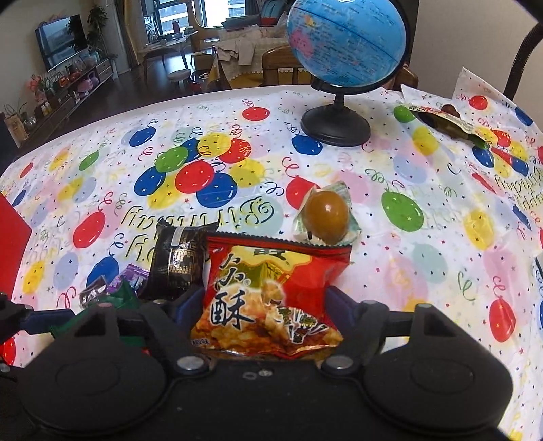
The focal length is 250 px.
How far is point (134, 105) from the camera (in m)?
2.19
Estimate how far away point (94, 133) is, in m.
0.37
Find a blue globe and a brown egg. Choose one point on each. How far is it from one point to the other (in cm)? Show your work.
Blue globe: pixel (351, 43), depth ≈ 17.7 cm
Brown egg: pixel (325, 213), depth ≈ 19.5 cm
Difference in the image plane ≈ 16.3 cm
Depth difference = 19.5 − 17.7 = 1.8 cm
Distance = √(difference in the image plane² + depth difference²) = √(16.3² + 1.8²) = 16.4 cm
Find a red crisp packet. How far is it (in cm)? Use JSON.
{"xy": [264, 294], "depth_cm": 11.5}
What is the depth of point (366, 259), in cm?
19.5
